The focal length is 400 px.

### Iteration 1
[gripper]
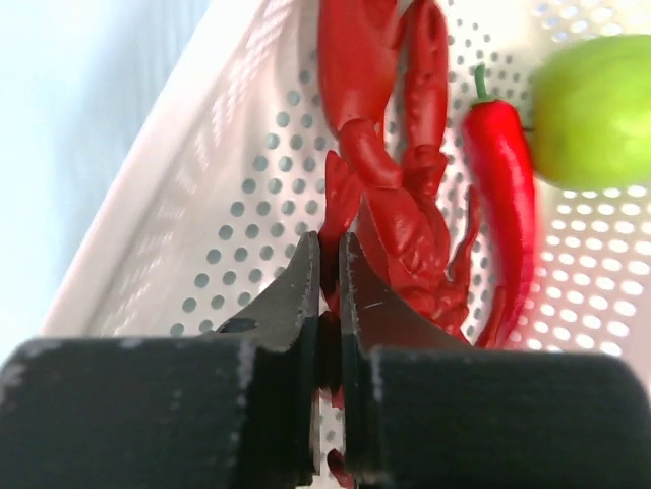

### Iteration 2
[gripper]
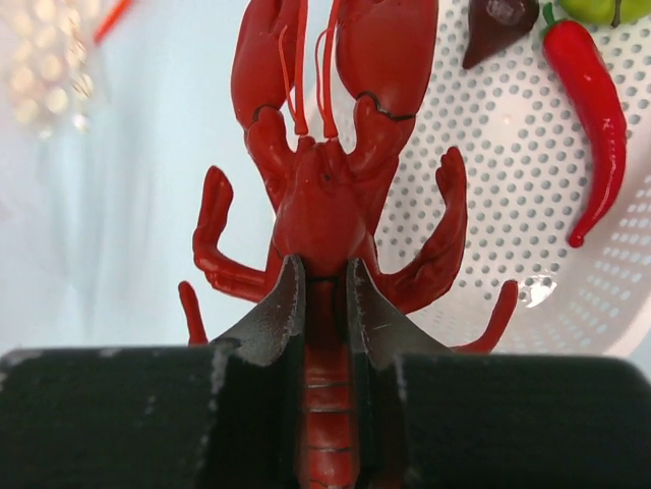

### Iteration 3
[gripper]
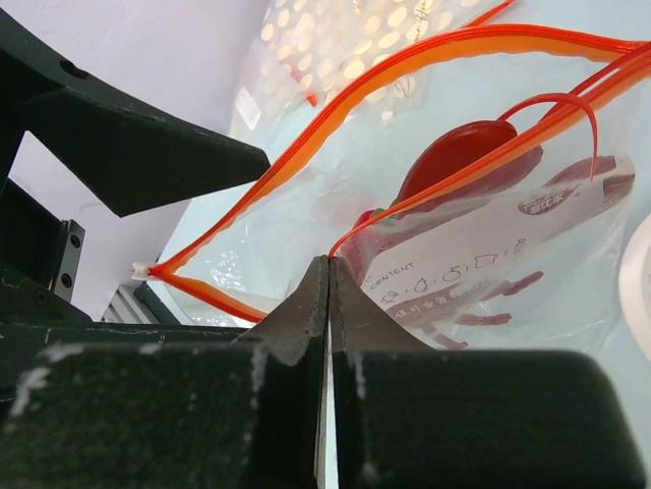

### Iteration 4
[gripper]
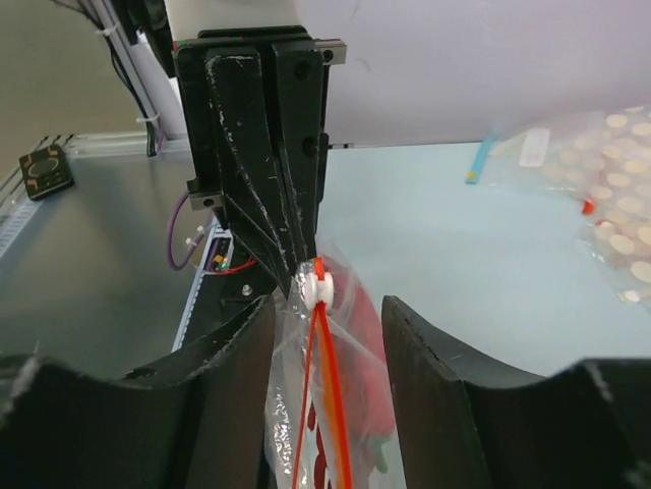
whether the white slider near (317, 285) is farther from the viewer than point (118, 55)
No.
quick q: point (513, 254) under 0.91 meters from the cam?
Yes.
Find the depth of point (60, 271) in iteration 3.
Roughly 0.164 meters.
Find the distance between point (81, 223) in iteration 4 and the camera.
Roughly 0.667 meters.
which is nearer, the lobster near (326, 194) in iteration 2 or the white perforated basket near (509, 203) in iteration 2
The lobster.
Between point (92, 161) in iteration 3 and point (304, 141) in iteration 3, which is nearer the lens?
Point (92, 161) in iteration 3.
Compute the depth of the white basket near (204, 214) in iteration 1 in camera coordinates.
Roughly 0.188 meters.
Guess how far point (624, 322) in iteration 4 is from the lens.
Roughly 0.454 meters.
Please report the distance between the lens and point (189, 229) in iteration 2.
Roughly 0.430 meters.
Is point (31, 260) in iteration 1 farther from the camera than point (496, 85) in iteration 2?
No.
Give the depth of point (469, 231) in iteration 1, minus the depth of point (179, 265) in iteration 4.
-0.345 meters.
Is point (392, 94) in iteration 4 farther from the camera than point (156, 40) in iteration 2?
Yes.
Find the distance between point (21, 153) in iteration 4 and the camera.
Roughly 0.828 meters.
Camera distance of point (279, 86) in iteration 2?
Roughly 0.164 meters.
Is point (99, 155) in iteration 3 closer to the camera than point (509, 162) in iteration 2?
Yes.
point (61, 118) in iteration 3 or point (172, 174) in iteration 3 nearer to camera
Point (61, 118) in iteration 3.
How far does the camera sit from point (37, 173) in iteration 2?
Roughly 0.519 meters.
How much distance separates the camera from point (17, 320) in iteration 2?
Roughly 0.503 meters.
